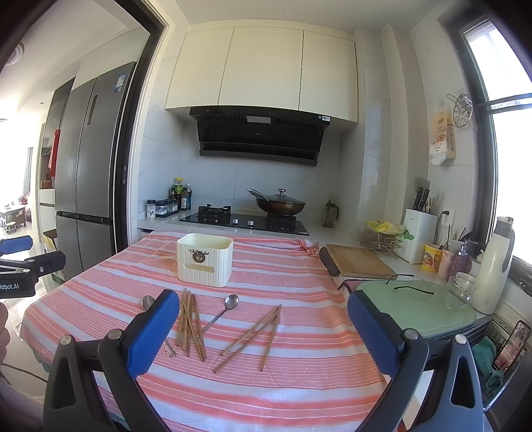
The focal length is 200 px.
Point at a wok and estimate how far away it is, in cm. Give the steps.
Location: (279, 204)
Edges: (255, 198), (305, 204)
Size in the image = sqrt((305 - 255)^2 + (204 - 198)^2) = 50 px
Real size: about 30.0 cm
Distance from the camera = focal length * real size / size in the image = 200 * 30.0 / 50 = 120.0 cm
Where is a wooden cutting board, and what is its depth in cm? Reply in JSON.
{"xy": [353, 261], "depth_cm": 69.0}
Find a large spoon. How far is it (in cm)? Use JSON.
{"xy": [231, 300], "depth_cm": 49.6}
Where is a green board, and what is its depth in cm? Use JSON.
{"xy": [424, 312], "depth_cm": 35.1}
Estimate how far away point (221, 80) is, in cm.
101.9
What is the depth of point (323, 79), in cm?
98.8
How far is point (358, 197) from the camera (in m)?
1.049
